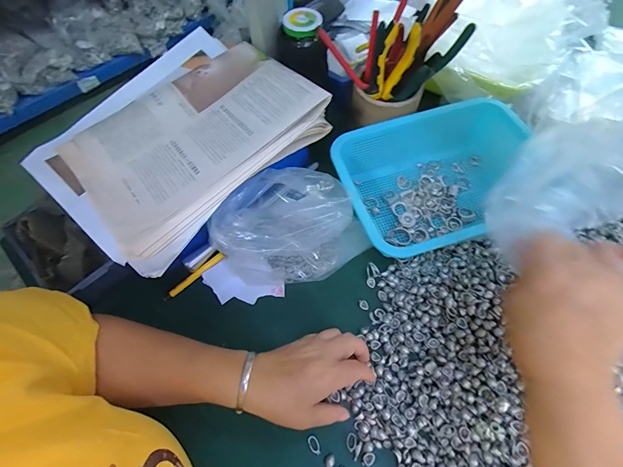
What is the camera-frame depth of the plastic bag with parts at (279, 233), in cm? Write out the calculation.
Opposite edges: (209, 239), (369, 239)
Real span across the view ≈ 20.7 cm
Apparent span = 369 - 209 = 160 px
Focal length ≈ 330 px
Distance from the camera = focal length * real span / apparent span = 330 * 20.7 / 160 = 42.7 cm
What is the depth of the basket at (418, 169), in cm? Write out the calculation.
Opposite edges: (345, 188), (531, 133)
Real span across the view ≈ 27.6 cm
Apparent span = sqrt((531 - 345)^2 + (188 - 133)^2) = 194 px
Distance from the camera = focal length * real span / apparent span = 330 * 27.6 / 194 = 46.9 cm
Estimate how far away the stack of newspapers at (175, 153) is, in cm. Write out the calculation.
Opposite edges: (81, 227), (276, 60)
Real span across the view ≈ 32.1 cm
Apparent span = sqrt((276 - 81)^2 + (227 - 60)^2) = 257 px
Distance from the camera = focal length * real span / apparent span = 330 * 32.1 / 257 = 41.2 cm
